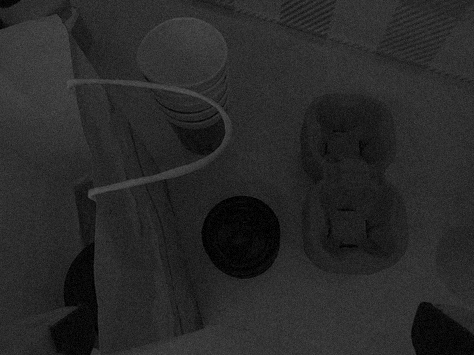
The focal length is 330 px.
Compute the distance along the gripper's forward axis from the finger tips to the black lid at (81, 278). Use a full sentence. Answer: The forward distance from the fingertips along the gripper's axis to the black lid at (81, 278) is 16.2 cm.
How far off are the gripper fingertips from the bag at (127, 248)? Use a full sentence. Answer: The bag at (127, 248) lies roughly 11.6 cm from the fingertips.
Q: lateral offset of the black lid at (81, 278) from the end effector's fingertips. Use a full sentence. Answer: Lining my fingers up with the black lid at (81, 278) takes a sideways move of 15.2 cm left.
